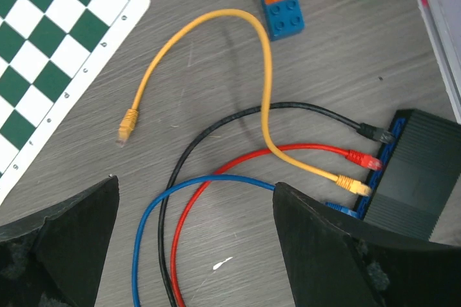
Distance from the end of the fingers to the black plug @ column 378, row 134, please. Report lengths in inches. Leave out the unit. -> 9.1
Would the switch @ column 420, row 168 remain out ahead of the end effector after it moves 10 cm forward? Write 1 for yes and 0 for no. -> 0
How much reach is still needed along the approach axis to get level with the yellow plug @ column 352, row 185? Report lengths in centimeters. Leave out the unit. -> 7.7
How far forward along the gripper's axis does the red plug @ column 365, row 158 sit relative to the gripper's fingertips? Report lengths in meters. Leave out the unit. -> 0.097
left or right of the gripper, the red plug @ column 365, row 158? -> right
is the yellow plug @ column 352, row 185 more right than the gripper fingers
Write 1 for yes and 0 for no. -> 1
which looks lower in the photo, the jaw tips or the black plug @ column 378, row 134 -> the jaw tips
